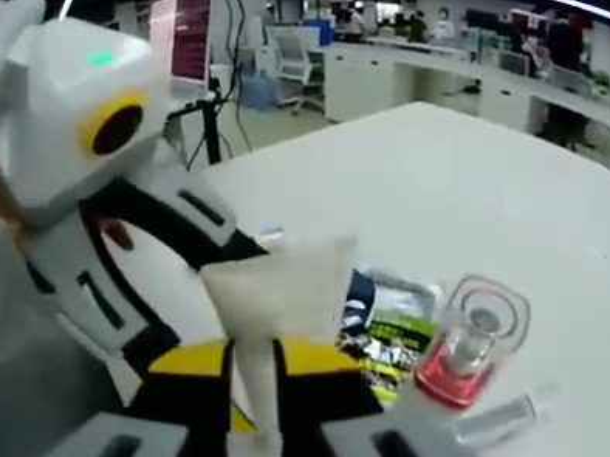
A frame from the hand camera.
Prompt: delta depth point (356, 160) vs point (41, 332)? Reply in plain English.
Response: 0.380 m more distance.

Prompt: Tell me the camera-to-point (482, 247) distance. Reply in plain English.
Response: Approximately 0.407 m.

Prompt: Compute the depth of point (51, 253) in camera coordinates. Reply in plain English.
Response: The camera is 0.100 m from point (51, 253).

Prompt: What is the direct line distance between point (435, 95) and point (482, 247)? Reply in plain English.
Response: That's roughly 3.098 m.

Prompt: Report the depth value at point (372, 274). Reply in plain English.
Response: 0.370 m from the camera.

